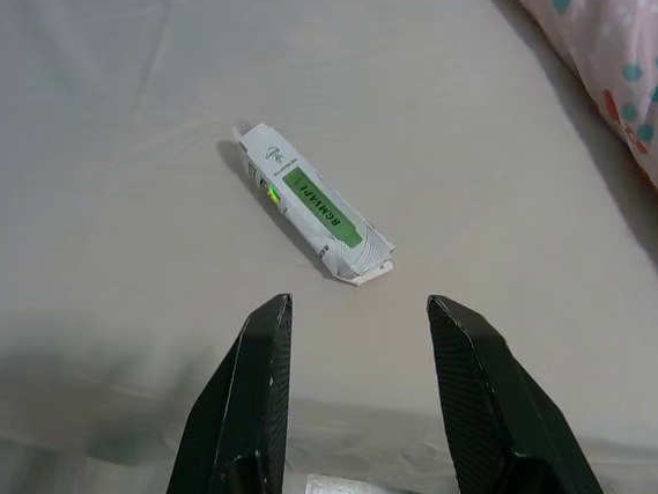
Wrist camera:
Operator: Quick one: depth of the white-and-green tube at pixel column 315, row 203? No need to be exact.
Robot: about 13 in
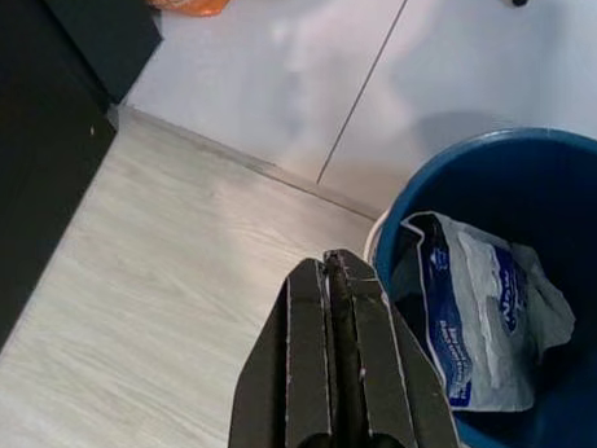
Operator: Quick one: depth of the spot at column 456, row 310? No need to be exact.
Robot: about 19 in
